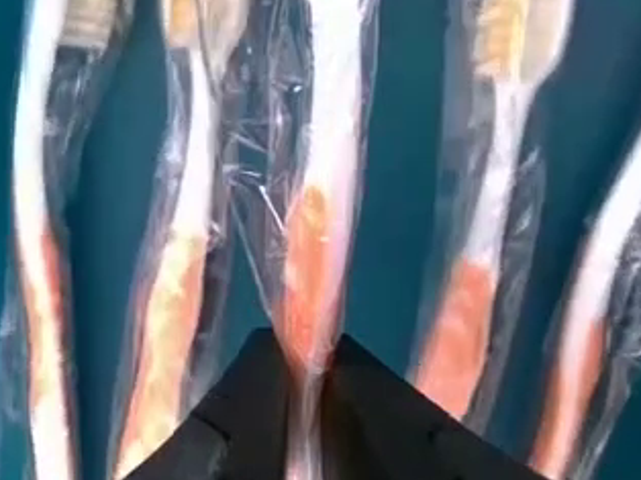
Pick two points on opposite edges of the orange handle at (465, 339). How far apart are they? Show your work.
True size ≈ 1.1 cm
Endpoints: (431, 327), (487, 348)
Size in the image = √((487 - 431)² + (348 - 327)²) = 60 px
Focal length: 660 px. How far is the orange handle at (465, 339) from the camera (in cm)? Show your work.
Depth = focal length · true size / size in the image = 660 · 1.1 / 60 = 12.1 cm
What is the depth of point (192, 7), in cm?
13.3
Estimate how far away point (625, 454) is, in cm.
13.5
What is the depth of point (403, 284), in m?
0.138
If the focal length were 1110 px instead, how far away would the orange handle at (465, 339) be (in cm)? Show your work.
Depth = focal length · true size / size in the image = 1110 · 1.1 / 60 = 20.4 cm
